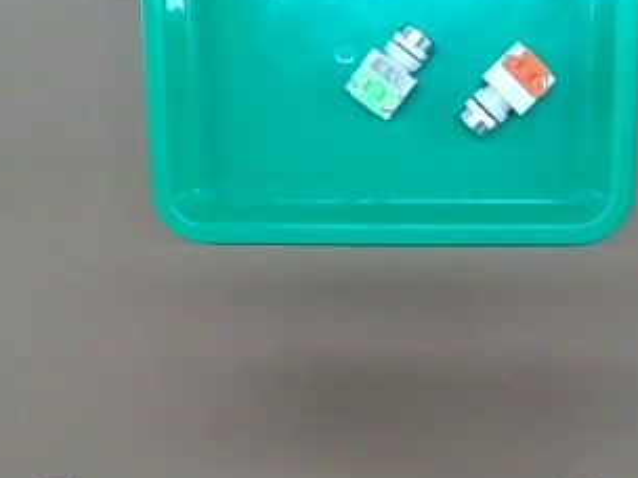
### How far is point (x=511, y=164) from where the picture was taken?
56.2 cm

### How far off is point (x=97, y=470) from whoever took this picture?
65.8 cm

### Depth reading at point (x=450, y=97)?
55.9 cm

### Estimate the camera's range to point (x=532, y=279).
57.5 cm

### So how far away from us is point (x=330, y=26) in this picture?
56.2 cm

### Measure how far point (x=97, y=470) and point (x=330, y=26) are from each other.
38.8 cm

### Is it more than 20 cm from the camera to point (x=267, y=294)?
yes

